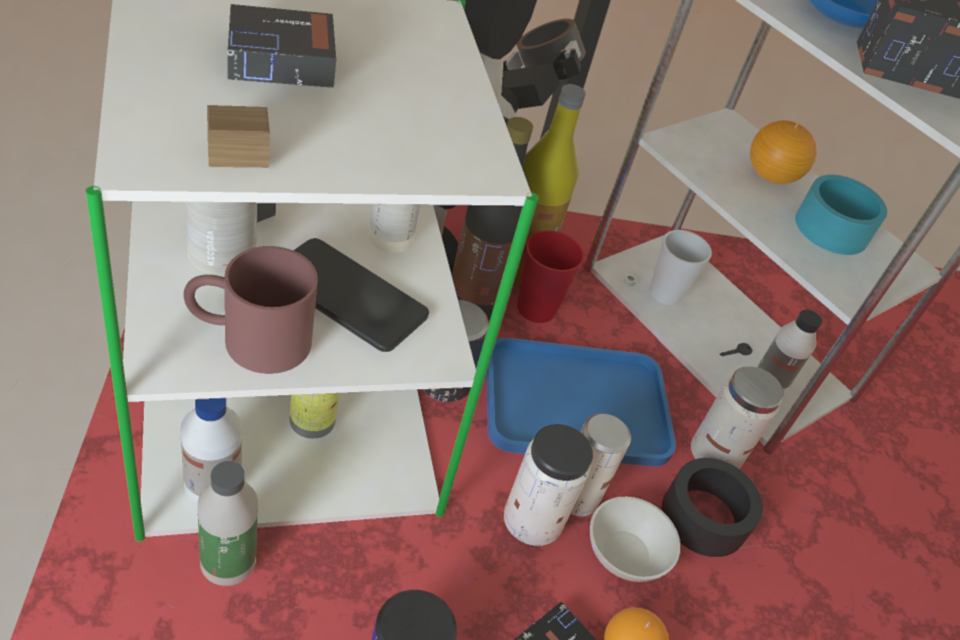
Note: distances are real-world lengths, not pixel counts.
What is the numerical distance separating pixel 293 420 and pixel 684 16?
0.649 m

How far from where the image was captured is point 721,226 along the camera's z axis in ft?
9.181

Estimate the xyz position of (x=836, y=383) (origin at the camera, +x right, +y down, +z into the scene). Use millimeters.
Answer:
(496, 88, 1311)

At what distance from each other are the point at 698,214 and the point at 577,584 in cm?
196.6

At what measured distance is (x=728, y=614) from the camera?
1039 mm

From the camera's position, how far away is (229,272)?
817 mm

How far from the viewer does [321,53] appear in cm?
76.3

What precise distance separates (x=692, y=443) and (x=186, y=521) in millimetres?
609

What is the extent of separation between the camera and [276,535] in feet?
3.286

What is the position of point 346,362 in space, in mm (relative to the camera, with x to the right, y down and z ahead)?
(-124, 40, 877)

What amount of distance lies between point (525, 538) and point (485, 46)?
21.48 inches

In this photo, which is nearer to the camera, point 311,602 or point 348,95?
point 348,95

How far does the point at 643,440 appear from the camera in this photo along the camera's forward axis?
118.3 centimetres

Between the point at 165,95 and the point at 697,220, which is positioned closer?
the point at 165,95

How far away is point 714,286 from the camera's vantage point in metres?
1.406

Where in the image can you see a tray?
(576,393)

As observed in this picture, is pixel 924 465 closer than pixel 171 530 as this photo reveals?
No

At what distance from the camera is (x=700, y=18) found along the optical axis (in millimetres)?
3710
